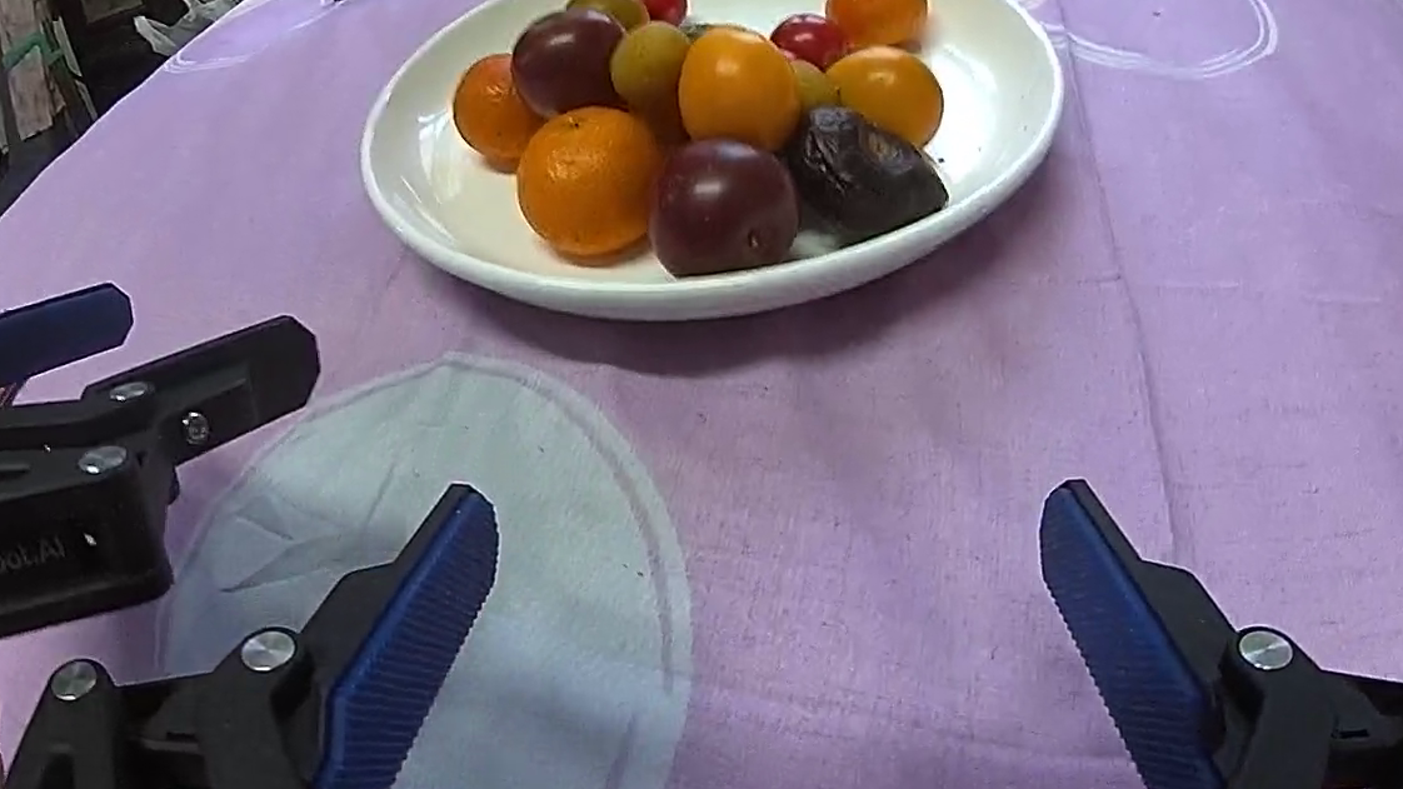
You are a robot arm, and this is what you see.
Look at the dark fruit located at (x=728, y=208): is the white plate located at (x=429, y=185) to its left or its right in the photo?
left
Given a maximum jaw aperture of 2 centimetres, is the dark fruit located at (x=728, y=208) narrow enough to be grasped between the jaws? (Y/N)
N
With the white plate located at (x=429, y=185) as the goal, is the required motion of the red tomato located at (x=812, y=39) to the left or to the right in the image?
left
Camera-relative depth: does the dark fruit located at (x=728, y=208) move closer or farther to get to the red tomato located at (x=812, y=39)?
farther
Relative to where the red tomato located at (x=812, y=39) is in the frame, is the white plate located at (x=429, y=185) up or down?
down
Which vertical direction in the frame gets the red tomato located at (x=812, y=39) over to the dark fruit located at (x=728, y=208)?
down
